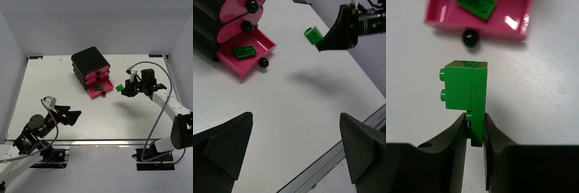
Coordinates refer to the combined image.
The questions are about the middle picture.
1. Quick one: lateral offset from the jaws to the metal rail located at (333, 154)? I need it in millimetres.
right 98 millimetres
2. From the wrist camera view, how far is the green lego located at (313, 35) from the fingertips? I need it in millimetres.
322 millimetres
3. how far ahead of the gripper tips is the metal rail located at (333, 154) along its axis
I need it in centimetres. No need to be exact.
8 centimetres
